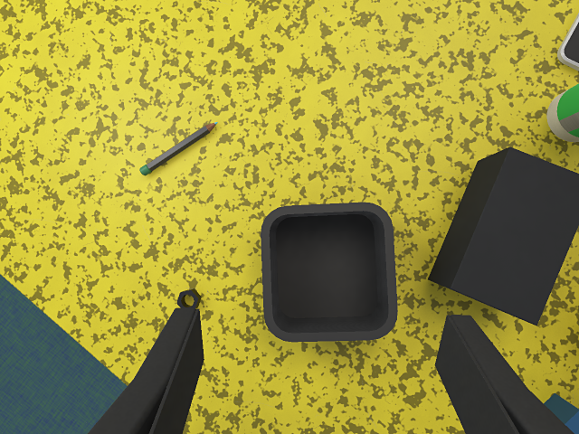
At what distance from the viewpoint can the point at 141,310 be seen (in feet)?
1.226

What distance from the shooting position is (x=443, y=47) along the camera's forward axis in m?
0.364

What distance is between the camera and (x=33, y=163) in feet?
1.274

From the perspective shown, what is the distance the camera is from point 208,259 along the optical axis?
0.371m

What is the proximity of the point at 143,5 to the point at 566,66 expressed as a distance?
42.6cm

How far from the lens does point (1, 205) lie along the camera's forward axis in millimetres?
389

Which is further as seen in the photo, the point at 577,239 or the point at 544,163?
the point at 577,239

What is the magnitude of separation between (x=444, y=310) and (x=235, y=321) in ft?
0.662

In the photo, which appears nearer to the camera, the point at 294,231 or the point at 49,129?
the point at 294,231

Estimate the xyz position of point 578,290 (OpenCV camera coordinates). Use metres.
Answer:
(0.269, 0.069, 0.346)

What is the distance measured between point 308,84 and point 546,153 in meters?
0.237

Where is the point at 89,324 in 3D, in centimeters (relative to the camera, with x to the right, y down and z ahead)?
(-20.3, 10.9, 37.7)

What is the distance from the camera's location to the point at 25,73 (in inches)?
15.47

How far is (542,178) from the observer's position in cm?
29.4

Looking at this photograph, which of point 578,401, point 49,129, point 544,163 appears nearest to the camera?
point 544,163

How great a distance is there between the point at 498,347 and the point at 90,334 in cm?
39.9

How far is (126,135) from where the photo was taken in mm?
383
